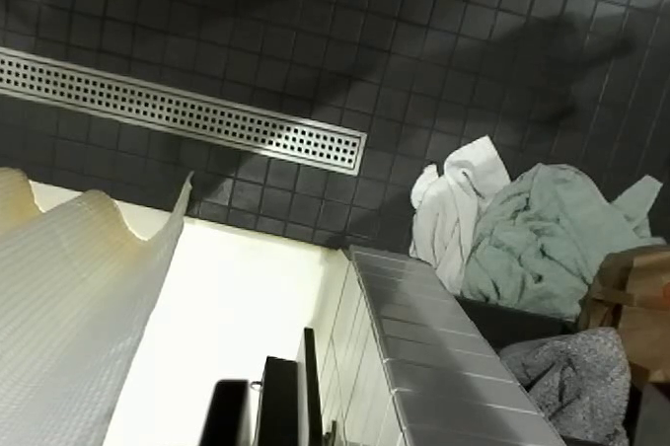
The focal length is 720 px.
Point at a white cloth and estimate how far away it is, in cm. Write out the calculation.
Pixel: (451, 196)
Endpoints: (412, 189), (476, 218)
Apparent span = sqrt((476 - 412)^2 + (218 - 189)^2) = 70 px
Actual span: about 12.2 cm
Distance from the camera = focal length * actual span / apparent span = 720 * 12.2 / 70 = 125.5 cm
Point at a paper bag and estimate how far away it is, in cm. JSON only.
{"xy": [661, 290], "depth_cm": 102.5}
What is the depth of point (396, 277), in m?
1.11
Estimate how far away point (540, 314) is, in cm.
120.7
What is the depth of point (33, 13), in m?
1.17
